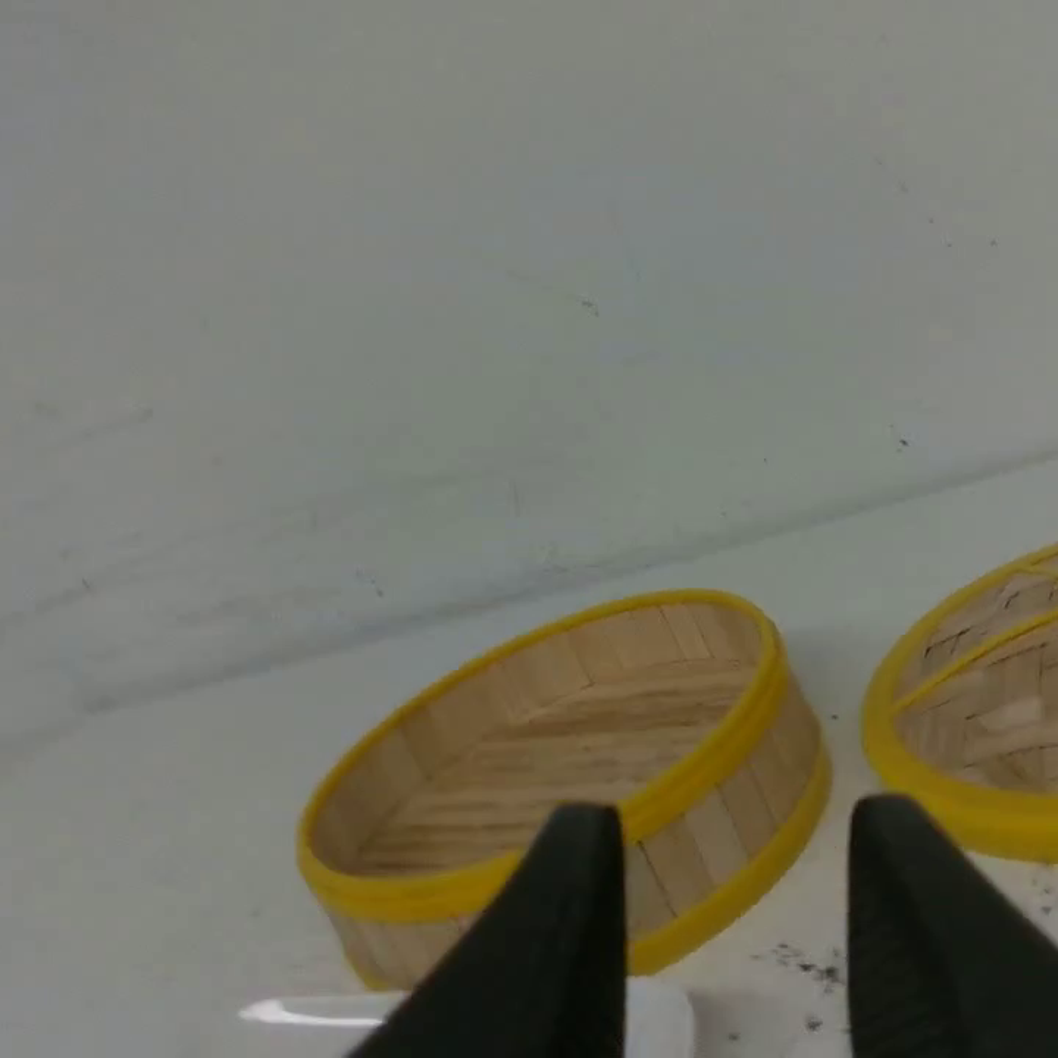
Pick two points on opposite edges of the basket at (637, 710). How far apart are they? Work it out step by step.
True span ≈ 20.8 cm
Edges: (331, 918), (807, 706)
Span in the image = √((807 − 331)² + (918 − 706)²) = 521 px
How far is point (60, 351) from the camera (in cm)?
100.6
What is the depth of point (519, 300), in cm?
87.2
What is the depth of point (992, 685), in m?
0.536
